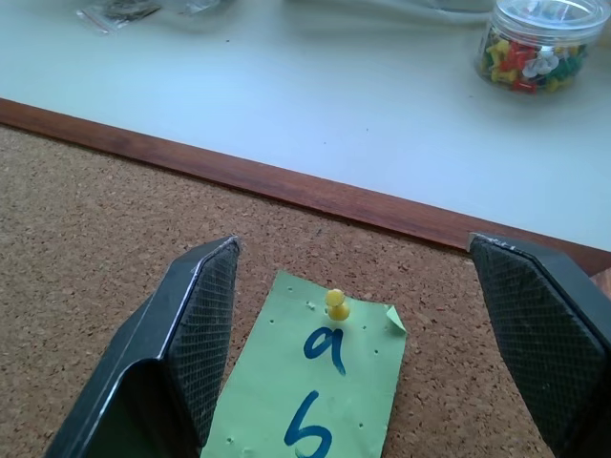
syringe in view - no
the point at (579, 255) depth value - 141 millimetres
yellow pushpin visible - yes
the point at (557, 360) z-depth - 65 millimetres
